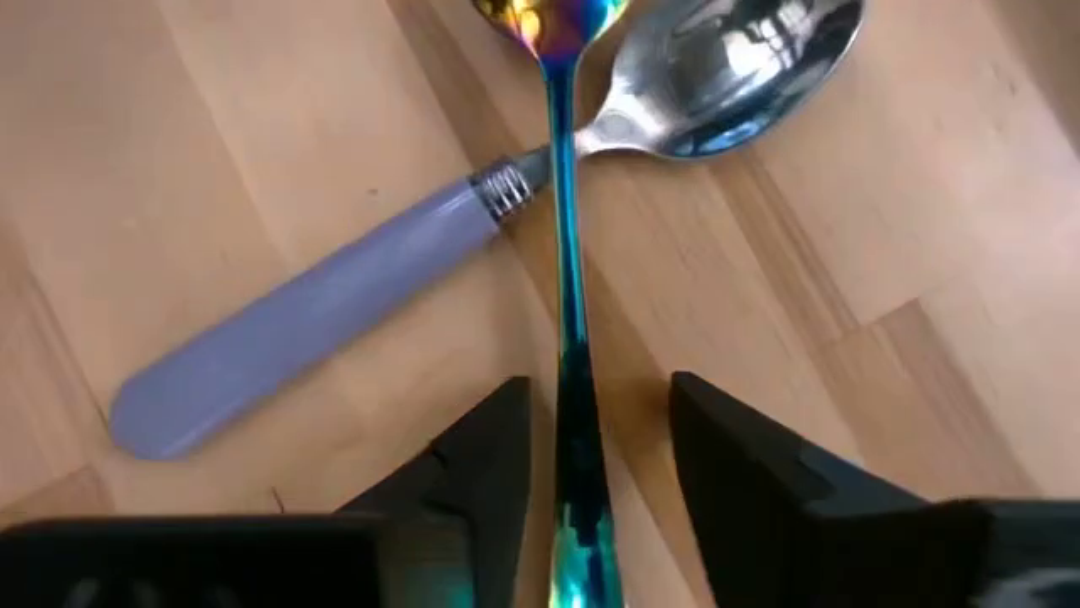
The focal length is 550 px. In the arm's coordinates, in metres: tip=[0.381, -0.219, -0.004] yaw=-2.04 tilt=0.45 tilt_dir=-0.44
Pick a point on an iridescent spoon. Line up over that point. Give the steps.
Iridescent spoon: at (557, 26)
Going straight down, the gripper lands at: (603, 398)
Gap right in the image ~ -0.010 m
Gap up in the image ~ 0.069 m
Image right, in the arm's axes = (cos(yaw), sin(yaw)) = (cos(-2.04), sin(-2.04)) = (-0.452, -0.892)
Image up, in the arm's axes = (-sin(yaw), cos(yaw)) = (0.892, -0.452)
Move = gap right * image right + gap up * image up = -0.010 * (-0.452, -0.892) + 0.069 * (0.892, -0.452) = (0.066, -0.022) m
Target = tip + move = (0.381, -0.219) + (0.066, -0.022) = (0.447, -0.241) m
Length of the move = sqrt(0.066**2 + (-0.022)**2) = 0.070 m
Lined up before the move (within 0.02 m)? 0.070 >= 0.02, so no
